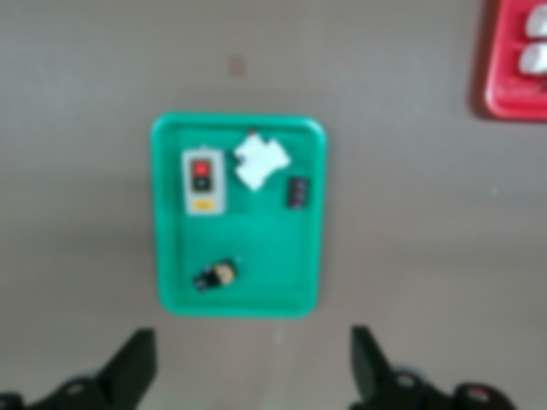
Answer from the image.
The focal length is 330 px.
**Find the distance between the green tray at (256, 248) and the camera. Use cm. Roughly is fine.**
Roughly 56 cm from the viewpoint.

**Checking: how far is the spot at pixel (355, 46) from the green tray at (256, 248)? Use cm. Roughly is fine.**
~35 cm

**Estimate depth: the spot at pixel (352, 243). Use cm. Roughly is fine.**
It's 56 cm away.

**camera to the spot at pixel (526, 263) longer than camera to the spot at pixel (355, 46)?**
Yes

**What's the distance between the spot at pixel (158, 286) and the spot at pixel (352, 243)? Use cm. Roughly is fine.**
33 cm

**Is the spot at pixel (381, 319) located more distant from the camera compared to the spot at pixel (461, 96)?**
Yes

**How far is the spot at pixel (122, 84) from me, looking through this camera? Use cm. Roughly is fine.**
That's 50 cm.

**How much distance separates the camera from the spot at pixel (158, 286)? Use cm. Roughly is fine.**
The depth is 55 cm.

